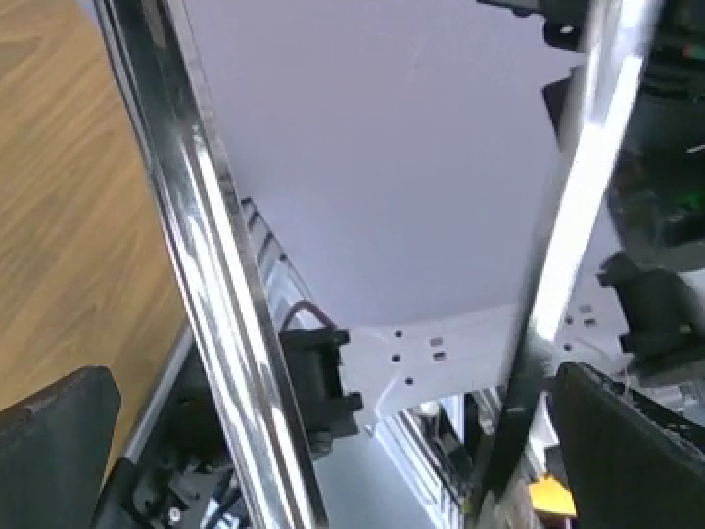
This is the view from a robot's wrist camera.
The point at [696, 490] is it farther from camera than the point at [594, 379]? Reply YES or NO.
NO

How far from the camera would you say the point at [590, 467] is? Roughly is fine.
Somewhere near 129 millimeters.

What's the distance from my viewpoint to the point at [657, 159]? Roughly is fine.
About 292 millimeters.

Report the depth value at the point at [490, 38]. Roughly is fine.
Looks like 725 millimeters.

what depth is the point at [480, 236] at
Roughly is fine.
It's 859 millimeters away.

